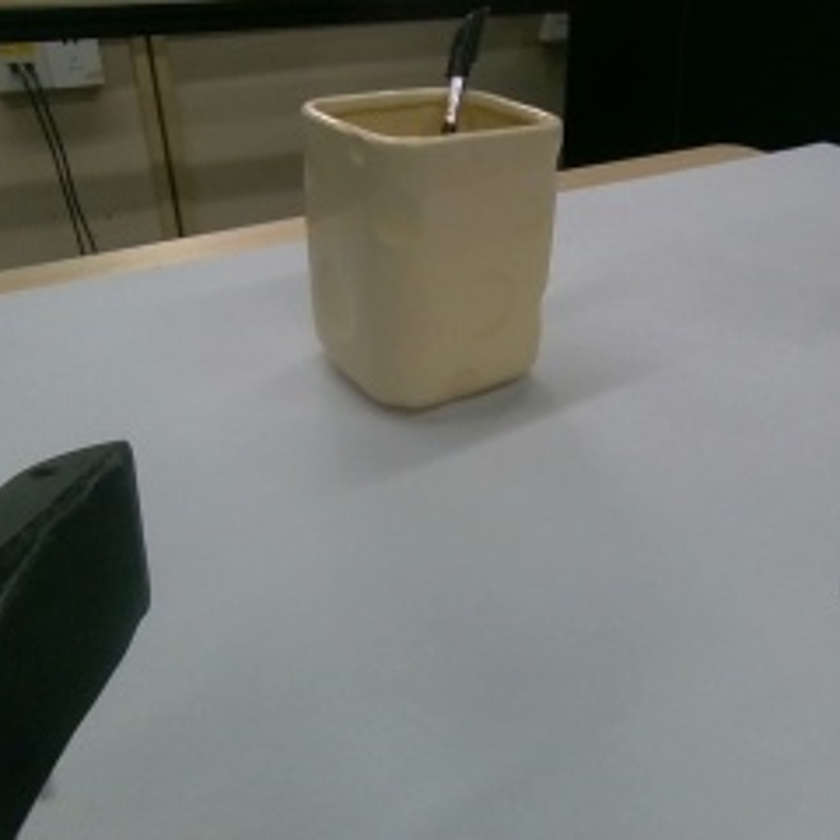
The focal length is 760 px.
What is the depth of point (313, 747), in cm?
18.7
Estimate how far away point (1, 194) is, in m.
1.294
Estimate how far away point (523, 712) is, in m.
0.196
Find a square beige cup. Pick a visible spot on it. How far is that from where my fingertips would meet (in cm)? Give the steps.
Where the fingertips would meet: at (486, 470), depth ≈ 11.4 cm
Square beige cup: at (428, 201), depth ≈ 25.6 cm
Forward = object depth − fingertip depth = 25.6 − 11.4 = 14.2 cm
Right of the fingertips ≈ -0.7 cm
Down from the fingertips ≈ -8.1 cm
Straight-line distance = √(forward² + right² + down²) = √(14.2² + (-0.7)² + (-8.1)²) = 16.4 cm
